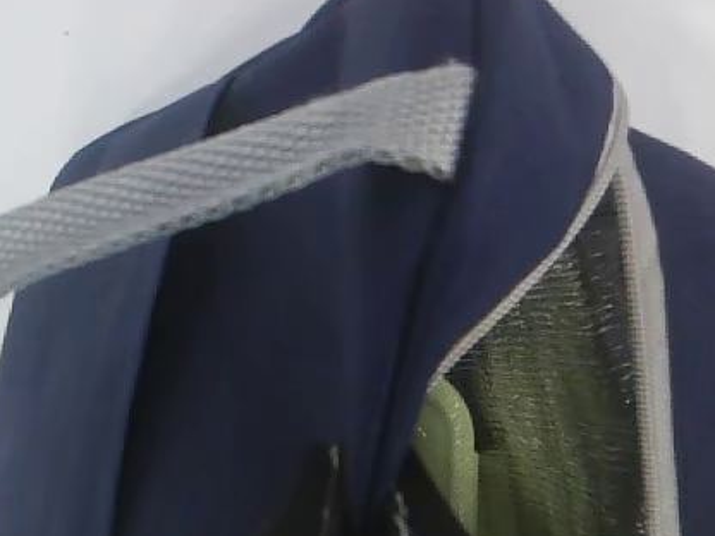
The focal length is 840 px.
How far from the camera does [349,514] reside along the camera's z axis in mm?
99

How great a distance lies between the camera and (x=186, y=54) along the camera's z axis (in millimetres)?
356

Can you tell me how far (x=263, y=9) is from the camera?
0.377 meters

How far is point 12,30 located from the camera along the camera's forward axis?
12.93 inches

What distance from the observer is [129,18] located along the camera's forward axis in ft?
1.148

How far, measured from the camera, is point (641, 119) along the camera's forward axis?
0.452 metres

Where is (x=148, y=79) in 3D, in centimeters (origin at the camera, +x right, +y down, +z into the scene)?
(-8.5, -7.7, 34.6)

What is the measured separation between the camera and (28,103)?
1.063 ft

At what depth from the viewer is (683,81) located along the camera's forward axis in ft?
1.541

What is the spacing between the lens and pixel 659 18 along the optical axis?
47.4 centimetres

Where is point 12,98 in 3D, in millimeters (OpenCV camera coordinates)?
(-131, -64, 322)
